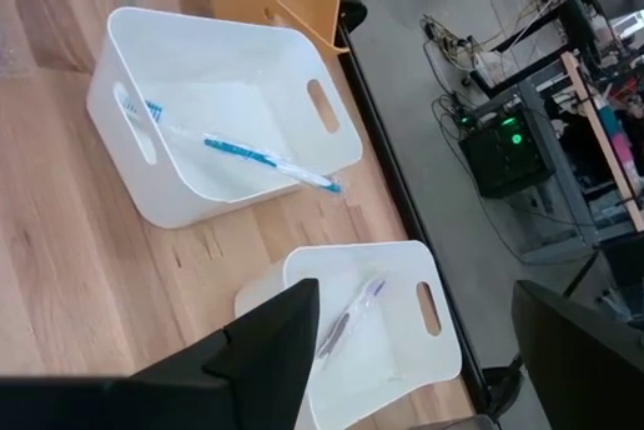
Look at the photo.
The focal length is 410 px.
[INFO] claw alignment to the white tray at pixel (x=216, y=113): 0.164m left, then 0.023m up.
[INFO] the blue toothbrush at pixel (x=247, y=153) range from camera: 0.341m.
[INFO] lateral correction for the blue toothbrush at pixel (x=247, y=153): Left.
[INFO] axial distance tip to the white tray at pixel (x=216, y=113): 0.298m.
